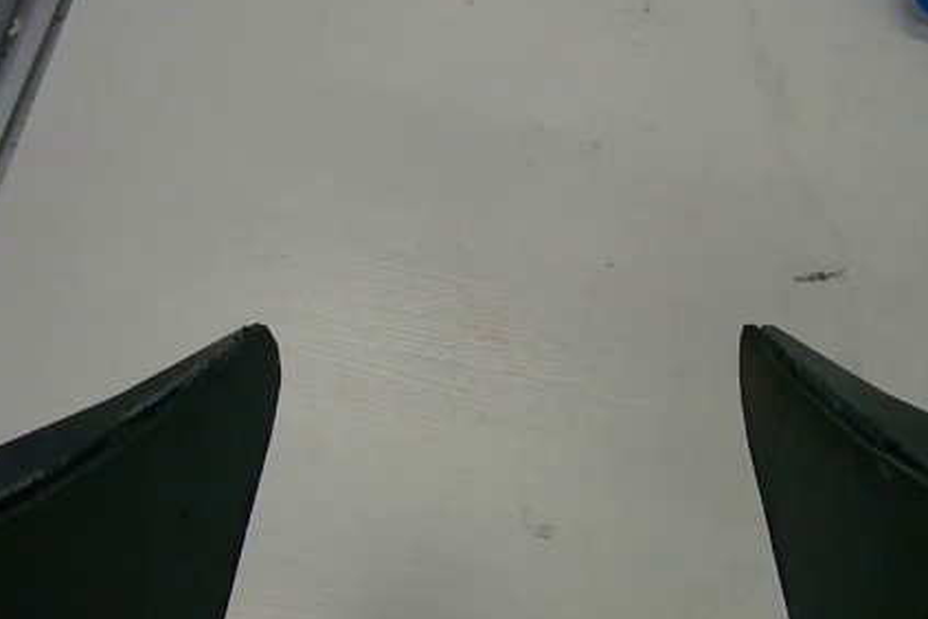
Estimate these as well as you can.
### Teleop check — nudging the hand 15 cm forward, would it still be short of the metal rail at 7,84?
yes

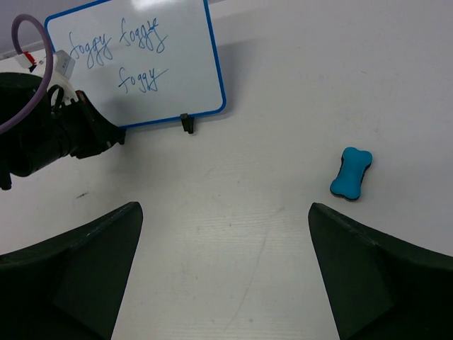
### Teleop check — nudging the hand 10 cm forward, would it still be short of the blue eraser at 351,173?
yes

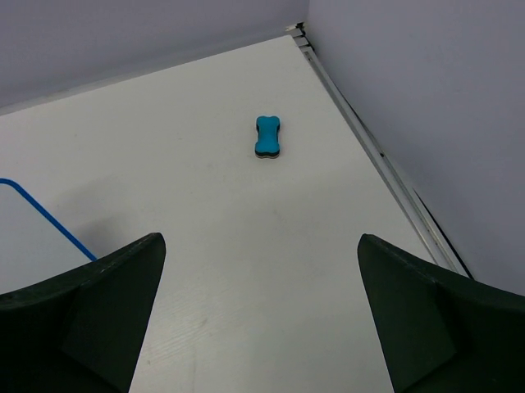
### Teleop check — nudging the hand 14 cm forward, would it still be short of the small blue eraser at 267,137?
yes

